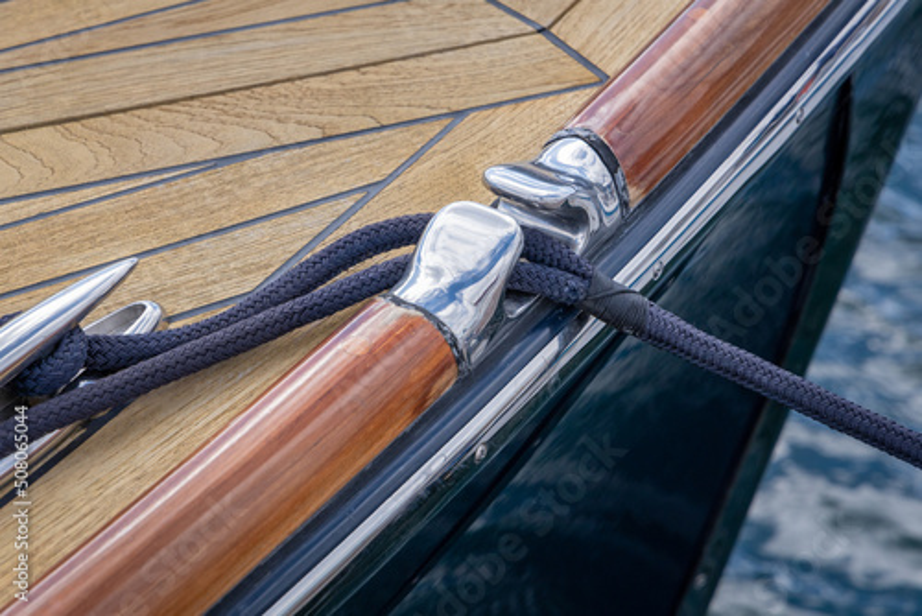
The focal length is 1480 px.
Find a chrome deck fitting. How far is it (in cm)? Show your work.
Pixel: (463, 273)
Edge pixels: (460, 366), (478, 203)
Span in pixels = √((478 - 460)² + (366 - 203)²) = 164 px
Real span ≈ 9.5 cm
Depth = focal length · real span / span in pixels = 1480 · 9.5 / 164 = 85.7 cm
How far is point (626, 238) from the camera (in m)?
0.974
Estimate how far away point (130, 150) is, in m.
1.113
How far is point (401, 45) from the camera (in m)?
1.210
